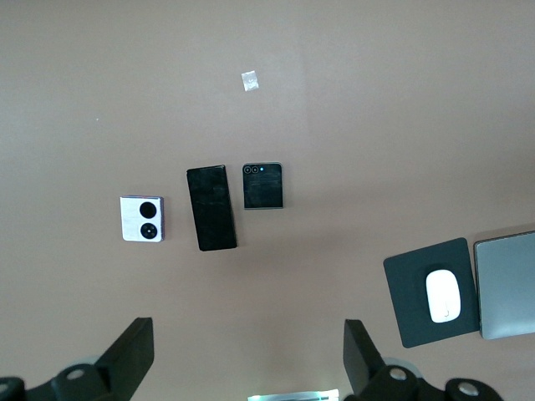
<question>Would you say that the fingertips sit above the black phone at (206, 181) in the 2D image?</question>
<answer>No</answer>
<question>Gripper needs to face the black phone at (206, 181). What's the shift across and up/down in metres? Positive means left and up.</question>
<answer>0.105, 0.065</answer>
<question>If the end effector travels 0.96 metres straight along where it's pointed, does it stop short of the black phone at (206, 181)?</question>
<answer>No</answer>
